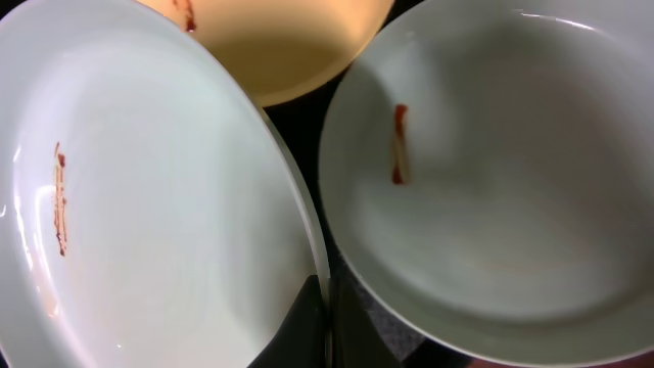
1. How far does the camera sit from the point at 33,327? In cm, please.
16 cm
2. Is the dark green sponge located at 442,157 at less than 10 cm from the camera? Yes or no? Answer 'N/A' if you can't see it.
N/A
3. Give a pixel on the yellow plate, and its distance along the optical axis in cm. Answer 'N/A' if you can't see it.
286,51, 20 cm
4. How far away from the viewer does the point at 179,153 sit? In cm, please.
12 cm
